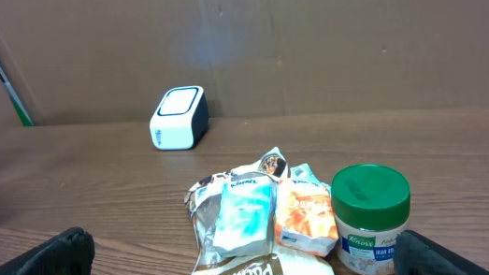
The gripper's remaining advance to be level with the packet at (x=305, y=219) is 0.137 m.
Measured against the claw, the packet at (x=305, y=219) lies right.
